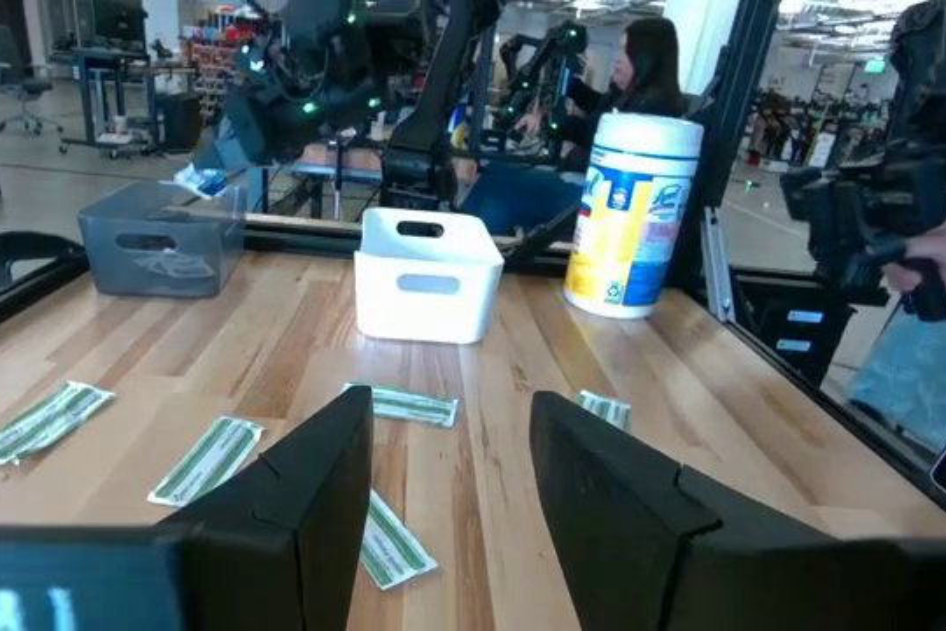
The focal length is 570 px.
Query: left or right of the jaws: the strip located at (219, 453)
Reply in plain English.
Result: Pretty sure it's left.
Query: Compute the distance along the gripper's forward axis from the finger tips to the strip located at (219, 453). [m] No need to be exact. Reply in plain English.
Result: Still 0.22m.
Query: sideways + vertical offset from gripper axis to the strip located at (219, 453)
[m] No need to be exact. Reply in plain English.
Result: It's 0.14m left and 0.15m down.
